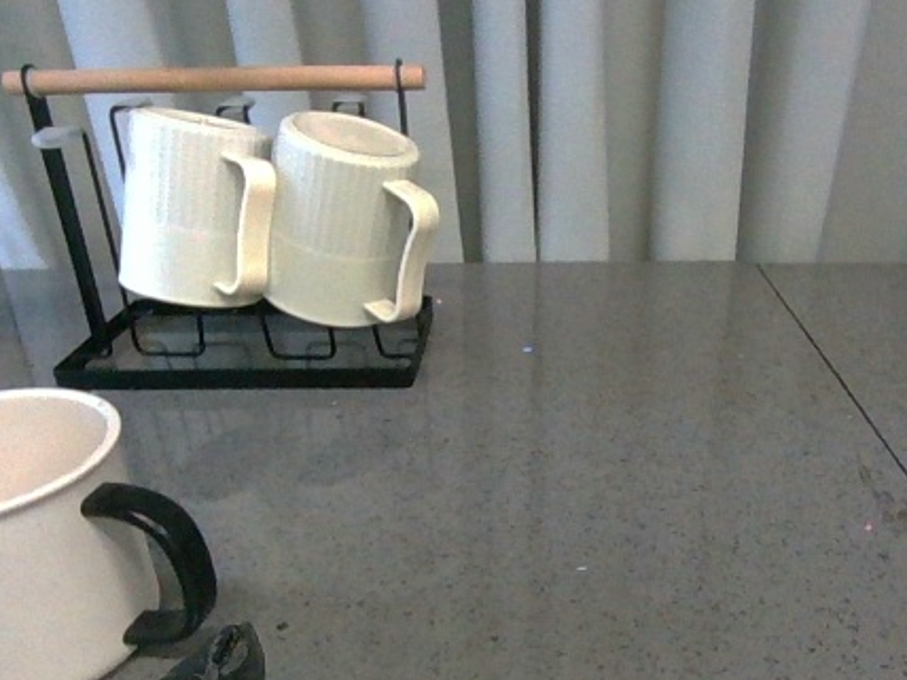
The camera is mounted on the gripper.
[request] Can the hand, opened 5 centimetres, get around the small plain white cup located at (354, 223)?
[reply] No.
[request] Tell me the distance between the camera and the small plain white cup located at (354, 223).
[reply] ~44 centimetres.
